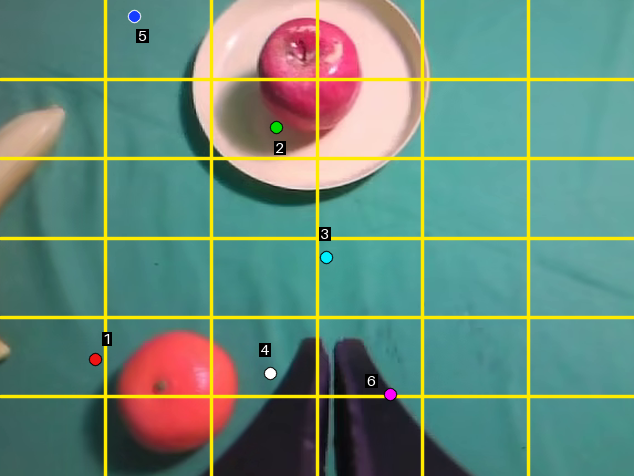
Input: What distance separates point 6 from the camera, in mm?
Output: It's roughly 94 mm from the lens.
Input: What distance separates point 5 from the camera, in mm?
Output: Around 468 mm.
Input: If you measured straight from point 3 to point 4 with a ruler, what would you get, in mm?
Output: Best guess: 93 mm.
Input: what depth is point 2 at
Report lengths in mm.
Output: 433 mm.
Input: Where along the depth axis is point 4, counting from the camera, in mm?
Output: Maybe 382 mm.
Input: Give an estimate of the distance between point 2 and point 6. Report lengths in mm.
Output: Estimated: 361 mm.
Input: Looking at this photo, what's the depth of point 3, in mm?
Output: The depth is 409 mm.
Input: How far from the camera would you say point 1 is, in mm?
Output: Close to 390 mm.
